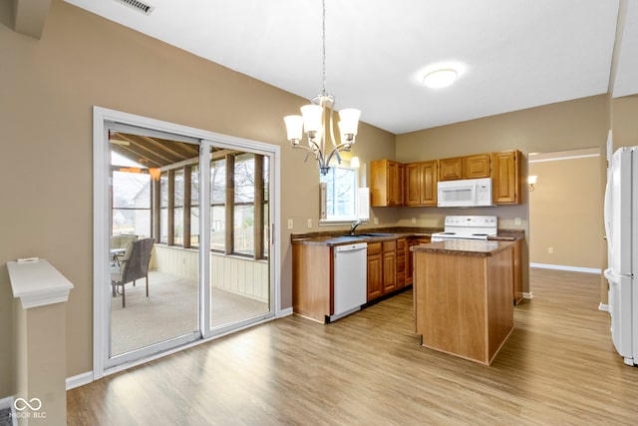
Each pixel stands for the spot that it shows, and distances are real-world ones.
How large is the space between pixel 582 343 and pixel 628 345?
452 millimetres

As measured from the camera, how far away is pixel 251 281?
3.65 metres

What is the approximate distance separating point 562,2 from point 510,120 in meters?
2.73

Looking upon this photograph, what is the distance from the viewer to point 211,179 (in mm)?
3217

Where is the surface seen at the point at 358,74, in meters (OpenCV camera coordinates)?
(0.44, -1.54, 3.46)

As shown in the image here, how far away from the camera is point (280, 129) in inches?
149

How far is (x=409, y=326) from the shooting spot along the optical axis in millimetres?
3490

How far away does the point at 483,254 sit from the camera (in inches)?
102

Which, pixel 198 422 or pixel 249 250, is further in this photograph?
pixel 249 250

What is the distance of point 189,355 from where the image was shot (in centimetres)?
276

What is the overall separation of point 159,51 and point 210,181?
1225mm

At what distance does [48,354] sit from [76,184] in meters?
1.35

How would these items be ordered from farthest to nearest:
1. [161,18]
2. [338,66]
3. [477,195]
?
[477,195] > [338,66] > [161,18]

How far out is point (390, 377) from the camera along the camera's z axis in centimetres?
240

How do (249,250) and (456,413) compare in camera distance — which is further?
(249,250)

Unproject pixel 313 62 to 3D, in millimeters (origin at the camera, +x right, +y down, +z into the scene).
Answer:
(-56, -1527, 3160)

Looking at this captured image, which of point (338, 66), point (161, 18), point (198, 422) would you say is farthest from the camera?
point (338, 66)

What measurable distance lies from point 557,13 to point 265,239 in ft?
11.1

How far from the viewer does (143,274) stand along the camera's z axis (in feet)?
9.37

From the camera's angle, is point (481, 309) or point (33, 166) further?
point (481, 309)

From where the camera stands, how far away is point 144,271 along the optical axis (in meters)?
2.86

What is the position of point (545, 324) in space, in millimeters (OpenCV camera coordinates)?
(2544, 1253, 3494)

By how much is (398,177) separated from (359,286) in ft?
7.85
